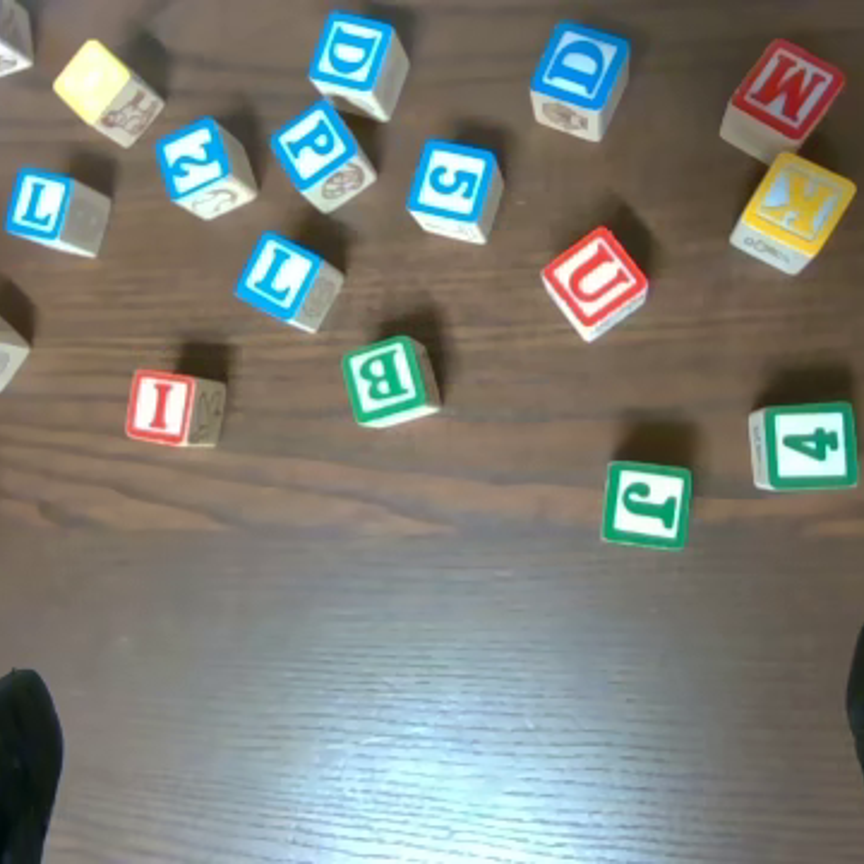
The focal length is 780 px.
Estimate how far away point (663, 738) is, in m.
0.312
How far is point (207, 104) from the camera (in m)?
0.370
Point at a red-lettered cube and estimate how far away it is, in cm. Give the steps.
Position in the image: (596, 284)
Edge pixels: (561, 311), (630, 258)
Size in pixels = √((630 - 561)² + (311 - 258)²) = 87 px
Actual size ≈ 3.2 cm
Depth = focal length · actual size / size in pixels = 780 · 3.2 / 87 = 28.7 cm
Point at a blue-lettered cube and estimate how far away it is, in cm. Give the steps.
Position in the image: (582, 73)
Edge pixels: (538, 65), (619, 94)
Size in pixels = √((619 - 538)² + (94 - 65)²) = 86 px
Actual size ≈ 3.4 cm
Depth = focal length · actual size / size in pixels = 780 · 3.4 / 86 = 30.8 cm
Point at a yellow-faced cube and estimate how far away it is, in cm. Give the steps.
Position in the image: (800, 202)
Edge pixels: (756, 191), (830, 236)
Size in pixels = √((830 - 756)² + (236 - 191)²) = 87 px
Actual size ≈ 3.1 cm
Depth = focal length · actual size / size in pixels = 780 · 3.1 / 87 = 27.8 cm
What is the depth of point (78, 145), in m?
0.386
